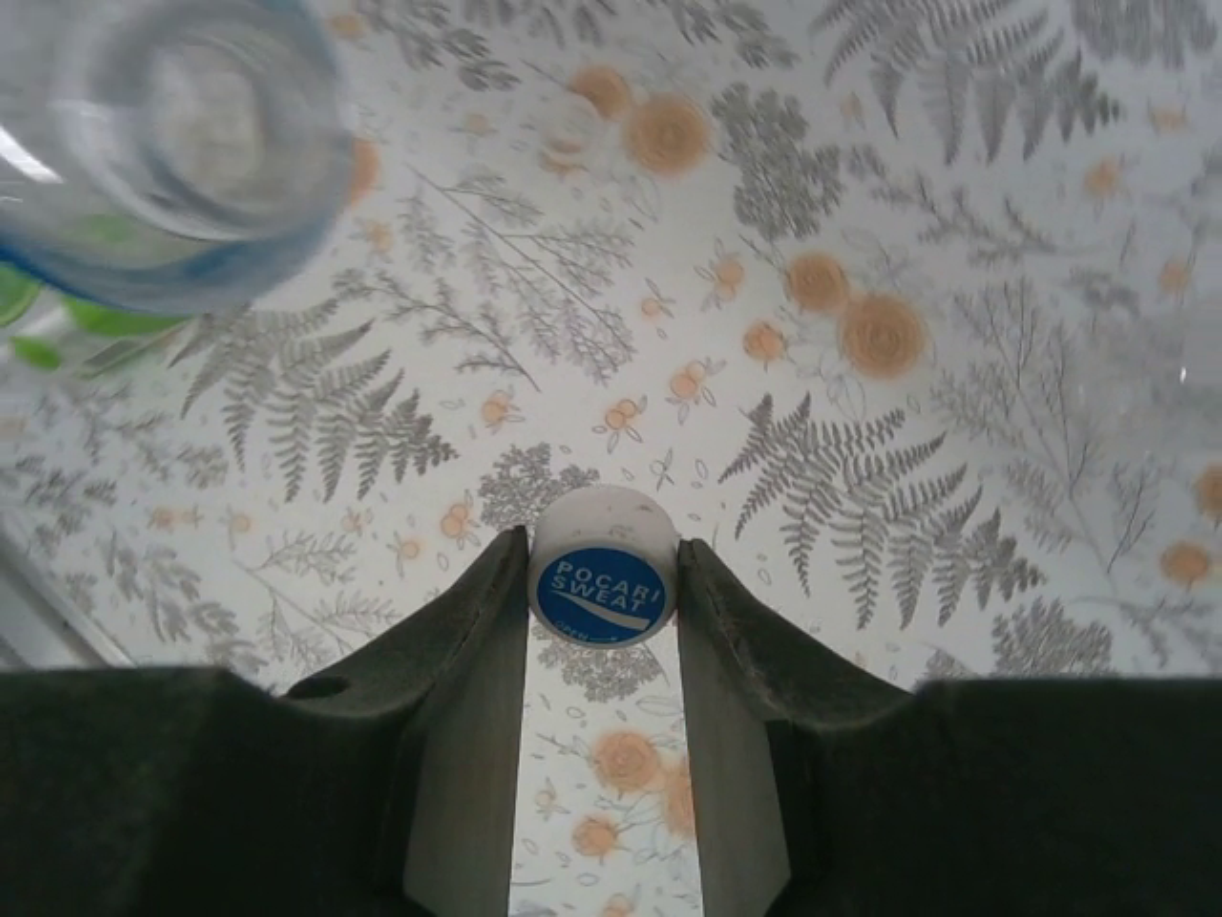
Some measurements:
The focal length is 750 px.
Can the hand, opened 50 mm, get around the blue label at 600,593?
yes
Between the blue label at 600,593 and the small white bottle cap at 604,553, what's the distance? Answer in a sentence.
The blue label at 600,593 and the small white bottle cap at 604,553 are 9 mm apart.
